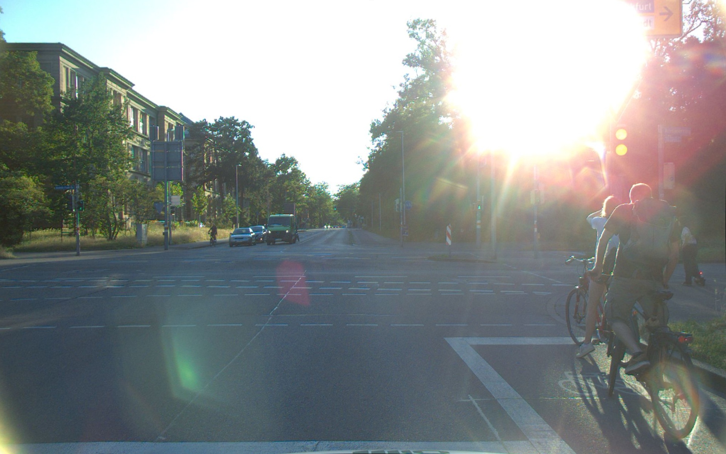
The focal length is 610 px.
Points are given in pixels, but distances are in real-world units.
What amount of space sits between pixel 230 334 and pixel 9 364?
2.68 meters

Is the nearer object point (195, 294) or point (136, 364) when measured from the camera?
point (136, 364)

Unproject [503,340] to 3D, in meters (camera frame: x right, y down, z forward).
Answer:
(1.79, 1.49, 8.16)

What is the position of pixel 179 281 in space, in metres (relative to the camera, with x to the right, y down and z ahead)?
(-5.26, 1.53, 16.94)

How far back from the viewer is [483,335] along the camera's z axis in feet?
27.9

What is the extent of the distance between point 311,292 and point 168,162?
31089 mm

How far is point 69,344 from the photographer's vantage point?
7903 mm

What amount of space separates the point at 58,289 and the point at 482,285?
10.6m

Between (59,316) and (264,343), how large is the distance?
187 inches

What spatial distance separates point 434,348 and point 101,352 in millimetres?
4096

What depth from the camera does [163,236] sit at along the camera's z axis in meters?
48.2

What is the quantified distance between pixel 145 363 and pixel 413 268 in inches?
569

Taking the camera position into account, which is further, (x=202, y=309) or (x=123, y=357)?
(x=202, y=309)

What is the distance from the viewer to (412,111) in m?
52.1

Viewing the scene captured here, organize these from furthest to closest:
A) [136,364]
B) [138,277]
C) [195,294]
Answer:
[138,277], [195,294], [136,364]

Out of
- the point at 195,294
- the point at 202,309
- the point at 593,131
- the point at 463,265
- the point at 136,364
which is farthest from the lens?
the point at 593,131

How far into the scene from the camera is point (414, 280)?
54.1 feet

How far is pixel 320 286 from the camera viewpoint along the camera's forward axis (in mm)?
15118

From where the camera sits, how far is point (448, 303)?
462 inches

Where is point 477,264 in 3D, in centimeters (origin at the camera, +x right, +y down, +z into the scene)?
(408, 146, 2288)

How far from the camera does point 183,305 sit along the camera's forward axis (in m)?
11.7

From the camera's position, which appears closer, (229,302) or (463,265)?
(229,302)

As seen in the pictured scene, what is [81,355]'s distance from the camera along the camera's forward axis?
23.9ft
